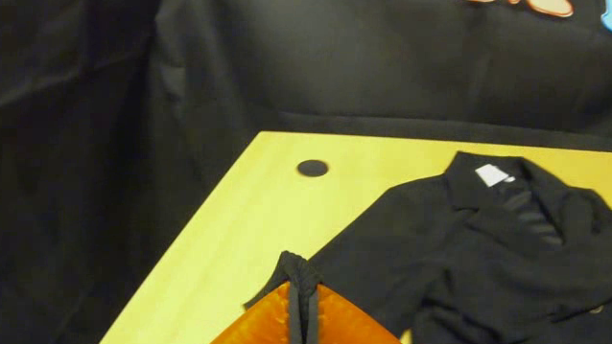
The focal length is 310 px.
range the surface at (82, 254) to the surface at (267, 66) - 62.1 cm
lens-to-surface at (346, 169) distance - 47.0 cm
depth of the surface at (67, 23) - 31.5 cm
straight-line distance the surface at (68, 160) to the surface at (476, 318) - 57.7 cm
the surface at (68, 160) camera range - 37.8 cm
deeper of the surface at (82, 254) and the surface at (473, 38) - the surface at (473, 38)
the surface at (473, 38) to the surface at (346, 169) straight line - 46.0 cm
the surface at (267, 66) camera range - 70.4 cm
